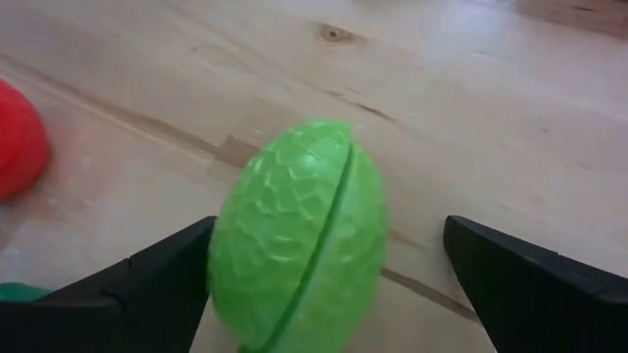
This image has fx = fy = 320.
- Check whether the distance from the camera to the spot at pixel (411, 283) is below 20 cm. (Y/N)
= Y
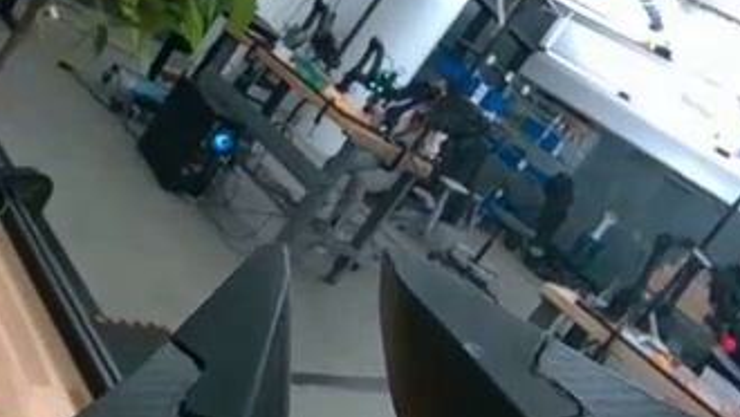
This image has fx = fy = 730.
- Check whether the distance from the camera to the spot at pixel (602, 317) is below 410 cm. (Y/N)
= Y
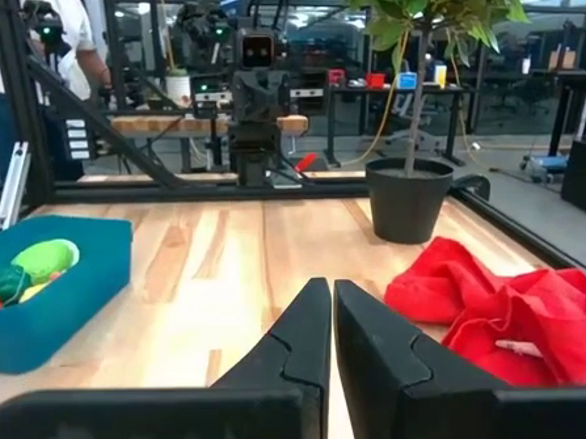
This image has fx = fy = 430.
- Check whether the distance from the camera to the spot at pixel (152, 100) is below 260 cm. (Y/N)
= Y
